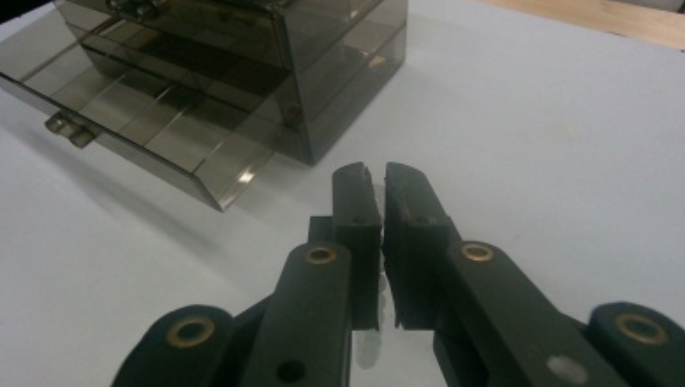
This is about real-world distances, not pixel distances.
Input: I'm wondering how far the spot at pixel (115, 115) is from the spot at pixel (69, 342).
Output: 17.7 cm
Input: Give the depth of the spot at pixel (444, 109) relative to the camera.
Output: 27.9 cm
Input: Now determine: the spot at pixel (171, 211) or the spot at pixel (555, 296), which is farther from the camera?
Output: The spot at pixel (171, 211)
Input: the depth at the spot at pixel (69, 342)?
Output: 19.6 cm
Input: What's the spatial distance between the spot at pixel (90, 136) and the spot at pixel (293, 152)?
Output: 11.8 cm
